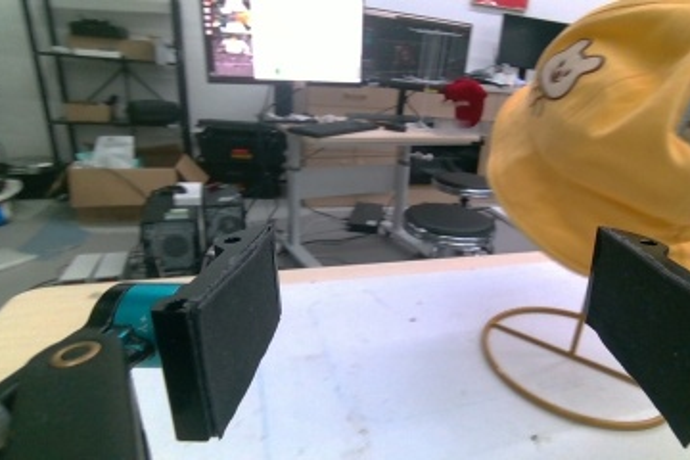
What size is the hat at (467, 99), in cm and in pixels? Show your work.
Actual size: about 19.2 cm
Edge pixels: (456, 79), (479, 119)
Size in pixels = sqrt((479 - 456)^2 + (119 - 79)^2) = 46 px
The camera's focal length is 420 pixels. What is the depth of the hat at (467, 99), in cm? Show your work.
Depth = focal length * actual size / size in pixels = 420 * 19.2 / 46 = 175.3 cm
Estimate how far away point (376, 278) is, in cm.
47.2
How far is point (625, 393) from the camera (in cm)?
32.4
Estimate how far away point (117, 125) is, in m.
2.502
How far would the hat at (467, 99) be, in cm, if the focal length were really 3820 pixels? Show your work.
Depth = focal length * actual size / size in pixels = 3820 * 19.2 / 46 = 1594.4 cm
